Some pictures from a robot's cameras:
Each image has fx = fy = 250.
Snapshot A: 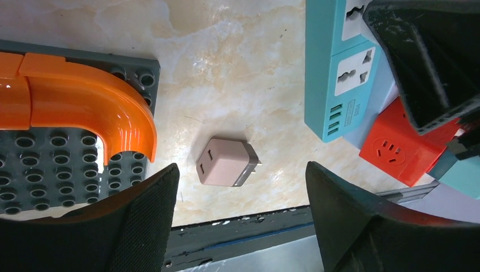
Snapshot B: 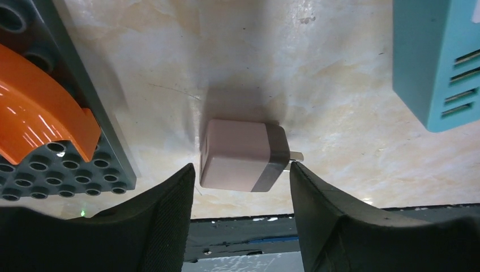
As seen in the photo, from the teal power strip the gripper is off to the left.
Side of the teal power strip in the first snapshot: right.
